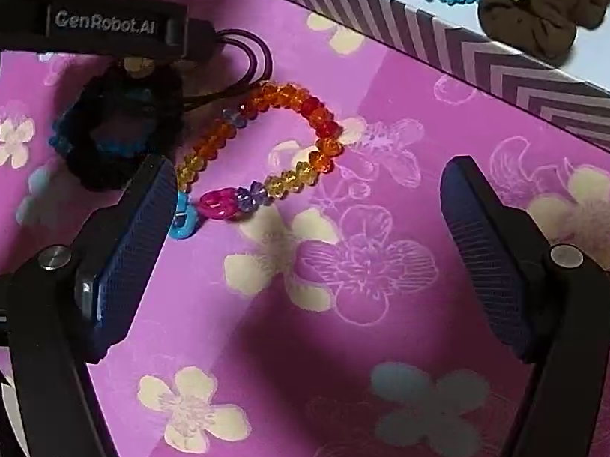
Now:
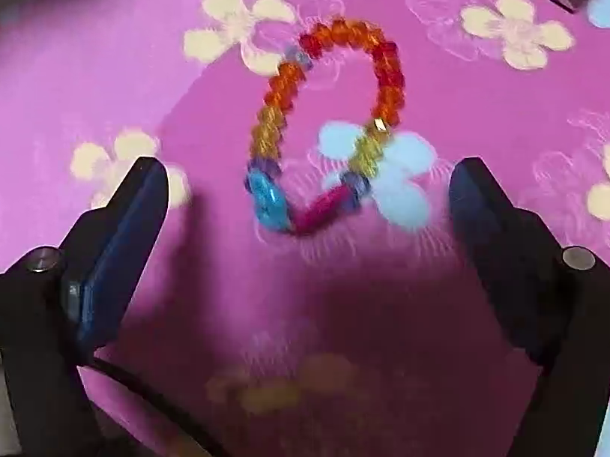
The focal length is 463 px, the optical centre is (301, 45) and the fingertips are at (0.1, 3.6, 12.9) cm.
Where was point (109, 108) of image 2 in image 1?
[162, 342]
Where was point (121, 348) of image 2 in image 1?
out of view
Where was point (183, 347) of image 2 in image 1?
out of view
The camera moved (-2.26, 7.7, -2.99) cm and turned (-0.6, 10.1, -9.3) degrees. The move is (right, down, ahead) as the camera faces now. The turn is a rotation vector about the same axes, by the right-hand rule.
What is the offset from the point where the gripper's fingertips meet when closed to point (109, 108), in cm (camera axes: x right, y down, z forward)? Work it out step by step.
Match in image 1: (162, 342)
Lens distortion: too large to triangulate
Depth by eye ≈ 16.5 cm
Right of the camera ≈ -7.3 cm
Down from the camera ≈ 2.4 cm
From the fingertips = (right, down, depth) − fingertips = (-7.3, 2.4, 16.5) − (0.1, 3.6, 12.9) = (-7.4, -1.2, 3.6) cm
Between the fingers? no
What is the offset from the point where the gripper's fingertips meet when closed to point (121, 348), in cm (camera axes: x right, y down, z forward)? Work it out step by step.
Match in image 1: out of view, so can't triangulate
Depth by eye ≈ 11.1 cm
Right of the camera ≈ -5.5 cm
Down from the camera ≈ 9.2 cm
From the fingertips = (right, down, depth) − fingertips = (-5.5, 9.2, 11.1) − (0.1, 3.6, 12.9) = (-5.6, 5.6, -1.8) cm
Between the fingers? no
